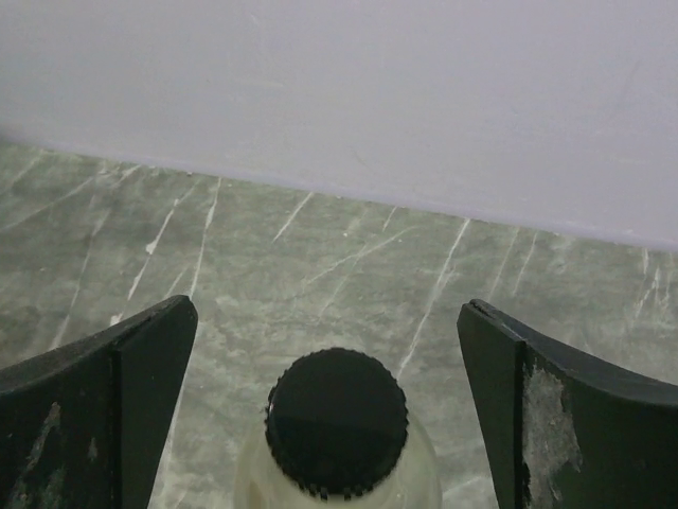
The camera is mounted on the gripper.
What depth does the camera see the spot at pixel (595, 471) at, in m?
0.068 m
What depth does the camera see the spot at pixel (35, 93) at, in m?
0.426 m
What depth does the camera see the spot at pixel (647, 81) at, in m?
0.294 m
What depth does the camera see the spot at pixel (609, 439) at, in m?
0.064 m
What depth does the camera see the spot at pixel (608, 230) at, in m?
0.413 m
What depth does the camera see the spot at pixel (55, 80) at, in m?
0.407 m
